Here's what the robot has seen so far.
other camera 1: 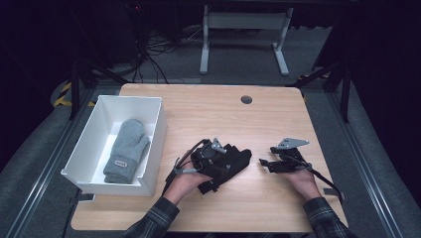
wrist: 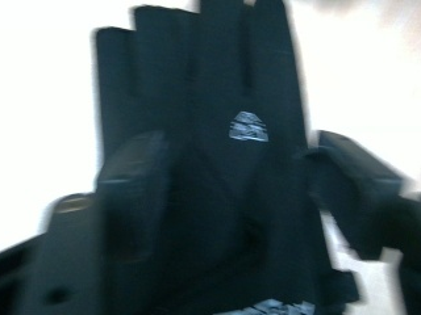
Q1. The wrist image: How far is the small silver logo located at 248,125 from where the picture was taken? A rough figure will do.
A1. It's about 14 cm away.

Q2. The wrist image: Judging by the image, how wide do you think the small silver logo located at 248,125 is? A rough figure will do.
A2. It's about 2 cm across.

